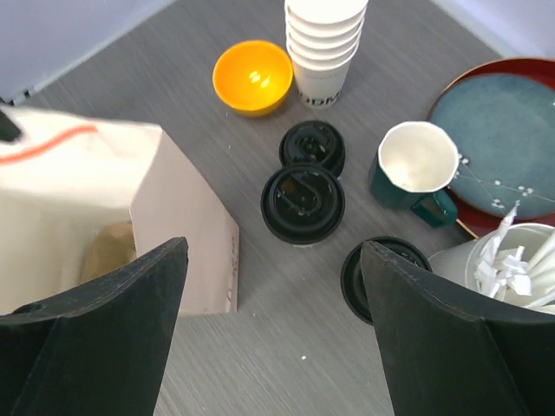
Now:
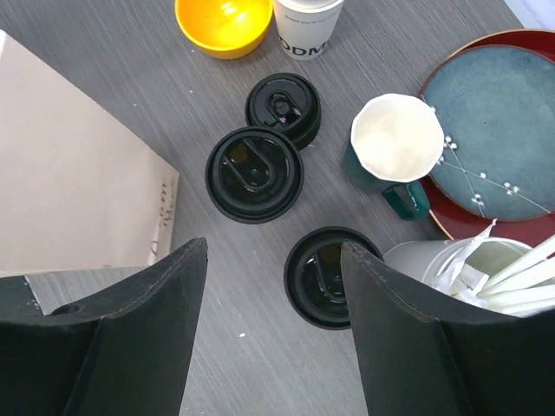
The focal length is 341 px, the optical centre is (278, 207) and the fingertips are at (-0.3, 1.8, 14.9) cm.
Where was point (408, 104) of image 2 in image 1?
[422, 127]
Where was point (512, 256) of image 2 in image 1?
[540, 239]
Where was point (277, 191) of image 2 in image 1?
[325, 212]
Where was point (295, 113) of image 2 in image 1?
[323, 152]
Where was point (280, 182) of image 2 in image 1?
[326, 205]
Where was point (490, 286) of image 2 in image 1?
[529, 270]
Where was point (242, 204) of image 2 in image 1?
[297, 226]
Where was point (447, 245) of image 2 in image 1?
[477, 242]
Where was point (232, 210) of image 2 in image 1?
[289, 234]
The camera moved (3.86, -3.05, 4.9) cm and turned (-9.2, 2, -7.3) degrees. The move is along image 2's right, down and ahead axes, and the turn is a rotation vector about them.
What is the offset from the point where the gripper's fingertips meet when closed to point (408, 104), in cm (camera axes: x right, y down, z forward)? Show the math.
Match in image 1: (422, 127)
Lens distortion: small
With the camera's turn undone = (422, 127) rotated by (9.2, -2, 7.3) degrees = (427, 88)
Parallax in x = 427 - 408 = 19 px
Pixels from centre = 427 - 278 = 149 px
Depth = (focal length * move right - pixels from centre * move ahead) / parallax = (341 * 3.86 - 149 * 4.9) / 19 = (1316.26 - 730.1) / 19 = 586.16 / 19 = 30.9 cm
Right of the camera: about 11.9 cm
Down from the camera: about -9.4 cm
Offset = (right, down, depth) - fingertips = (11.9, -9.4, 30.9) - (-0.3, 1.8, 14.9) = (12.2, -11.2, 16.0) cm
Between the fingers? no
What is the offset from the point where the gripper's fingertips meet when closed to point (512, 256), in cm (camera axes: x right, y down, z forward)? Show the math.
Match in image 1: (540, 239)
Lens distortion: small
With the camera's turn undone = (540, 239) rotated by (9.2, -2, 7.3) degrees = (517, 215)
Parallax in y = 215 - 256 = -41 px
Pixels from centre = 215 - 207 = 8 px
Depth = (focal length * move down - pixels from centre * move ahead) / parallax = (341 * (-3.05) - 8 * 4.9) / (-41) = (-1040.05 - 39.2) / (-41) = -1079.25 / (-41) = 26.3 cm
Right of the camera: about 18.3 cm
Down from the camera: about 3.8 cm
Offset = (right, down, depth) - fingertips = (18.3, 3.8, 26.3) - (-0.3, 1.8, 14.9) = (18.6, 2.0, 11.4) cm
Between the fingers? no
